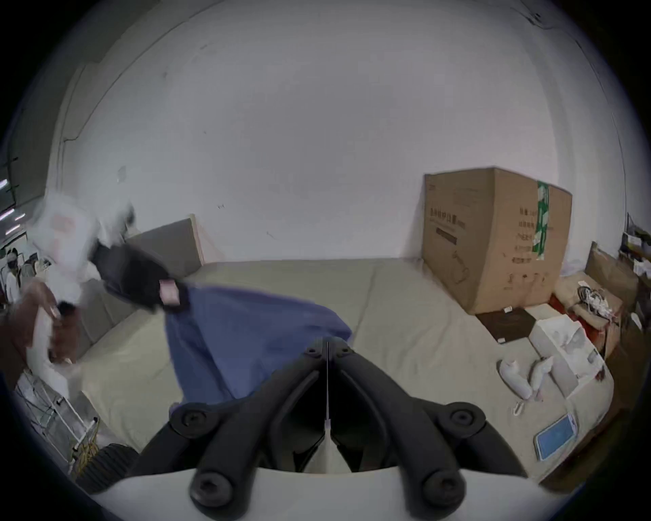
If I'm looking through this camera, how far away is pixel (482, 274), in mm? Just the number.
468
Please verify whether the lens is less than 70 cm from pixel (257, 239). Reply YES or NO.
NO.
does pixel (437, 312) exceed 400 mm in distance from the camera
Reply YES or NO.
YES.
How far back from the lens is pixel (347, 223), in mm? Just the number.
1057
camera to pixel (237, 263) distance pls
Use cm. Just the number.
116.7
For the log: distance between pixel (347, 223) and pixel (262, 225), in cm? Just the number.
50.8
